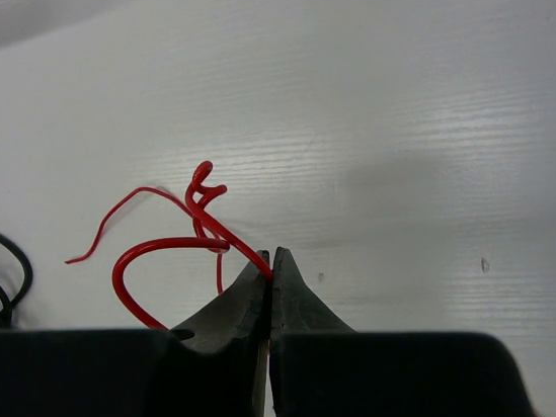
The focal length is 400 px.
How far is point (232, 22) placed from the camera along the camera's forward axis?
250 millimetres

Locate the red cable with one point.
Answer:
[165,243]

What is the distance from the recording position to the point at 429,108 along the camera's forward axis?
0.710 ft

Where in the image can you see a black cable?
(25,267)

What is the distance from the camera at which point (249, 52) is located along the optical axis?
248 millimetres

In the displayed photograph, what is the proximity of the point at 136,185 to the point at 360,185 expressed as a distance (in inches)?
6.24

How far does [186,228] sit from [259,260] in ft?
0.530

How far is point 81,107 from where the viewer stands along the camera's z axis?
297mm

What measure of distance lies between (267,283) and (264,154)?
0.154 metres

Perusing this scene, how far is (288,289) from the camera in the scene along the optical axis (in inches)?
3.94

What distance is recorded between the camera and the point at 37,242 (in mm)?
327

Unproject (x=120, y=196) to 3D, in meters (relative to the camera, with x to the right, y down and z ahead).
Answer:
(-0.115, -0.009, 0.293)

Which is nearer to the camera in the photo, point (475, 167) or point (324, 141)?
point (475, 167)

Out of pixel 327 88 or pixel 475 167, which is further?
pixel 327 88

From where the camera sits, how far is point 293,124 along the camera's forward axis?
9.60 inches

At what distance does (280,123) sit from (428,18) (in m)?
0.101

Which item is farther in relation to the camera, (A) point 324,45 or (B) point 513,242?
(A) point 324,45

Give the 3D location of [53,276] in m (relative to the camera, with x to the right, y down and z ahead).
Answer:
(-0.182, 0.055, 0.325)

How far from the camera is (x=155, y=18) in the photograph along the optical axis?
268mm
